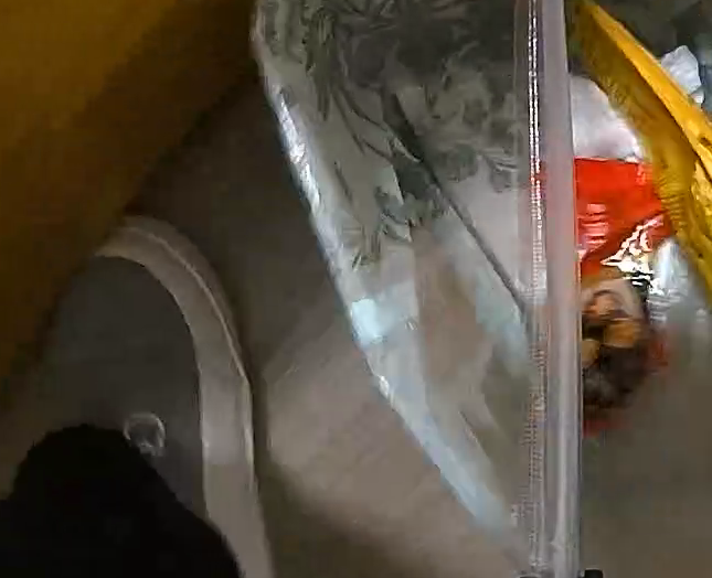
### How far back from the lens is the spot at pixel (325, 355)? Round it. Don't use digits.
Forty-two centimetres.

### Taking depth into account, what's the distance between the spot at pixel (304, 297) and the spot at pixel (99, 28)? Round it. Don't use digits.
Twenty-four centimetres.

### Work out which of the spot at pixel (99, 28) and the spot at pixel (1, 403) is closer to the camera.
The spot at pixel (99, 28).

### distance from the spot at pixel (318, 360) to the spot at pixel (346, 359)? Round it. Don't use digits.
Two centimetres.

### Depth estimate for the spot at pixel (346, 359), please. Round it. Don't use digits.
Forty-one centimetres.

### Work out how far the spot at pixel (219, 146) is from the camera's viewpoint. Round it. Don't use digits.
Forty centimetres.

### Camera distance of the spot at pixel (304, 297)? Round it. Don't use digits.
Forty-one centimetres.

